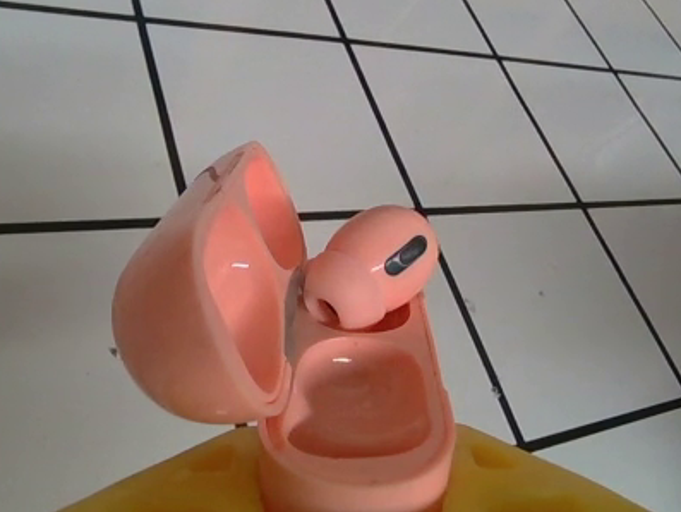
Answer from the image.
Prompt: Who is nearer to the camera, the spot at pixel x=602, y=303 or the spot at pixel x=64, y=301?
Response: spot at pixel x=64, y=301

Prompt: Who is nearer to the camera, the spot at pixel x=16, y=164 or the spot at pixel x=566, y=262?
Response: spot at pixel x=16, y=164

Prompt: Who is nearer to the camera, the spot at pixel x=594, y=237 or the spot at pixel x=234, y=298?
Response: spot at pixel x=234, y=298

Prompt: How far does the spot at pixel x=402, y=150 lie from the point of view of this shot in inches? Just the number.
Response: 12

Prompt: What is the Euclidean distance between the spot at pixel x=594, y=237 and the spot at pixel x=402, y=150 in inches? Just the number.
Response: 4

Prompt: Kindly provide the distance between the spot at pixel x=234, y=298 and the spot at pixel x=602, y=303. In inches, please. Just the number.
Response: 10

